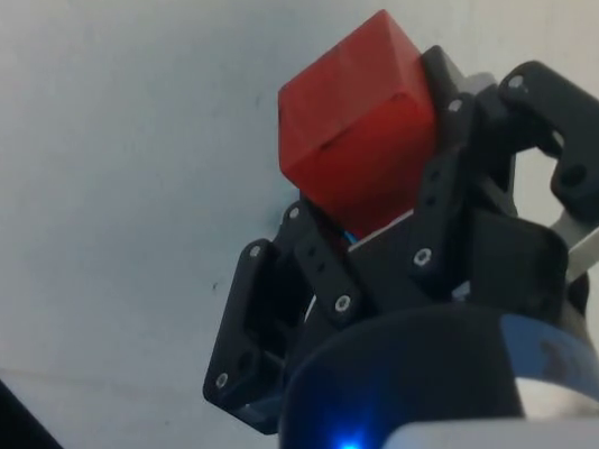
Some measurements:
> Which sits in front relative to the camera, the point at (x=134, y=415) or the point at (x=206, y=171)?
The point at (x=206, y=171)
> What is the distance between the camera and the point at (x=199, y=43), in cm?
About 37.8 centimetres
> What is the Euclidean distance between the point at (x=37, y=241) and the point at (x=34, y=39), in cm?
About 16.5 centimetres
> I'm trying to figure out if the point at (x=34, y=39) or the point at (x=37, y=241) is closer to the camera. Which?
The point at (x=34, y=39)
> At what distance from the camera does the point at (x=205, y=225) appear, in cm?
About 47.5 centimetres
> Camera-to-point at (x=550, y=208) range, in cm?
About 45.2 centimetres
> Kindly provide the distance between the point at (x=134, y=415) and the point at (x=205, y=225). Report lengths in cm.
About 26.8 centimetres
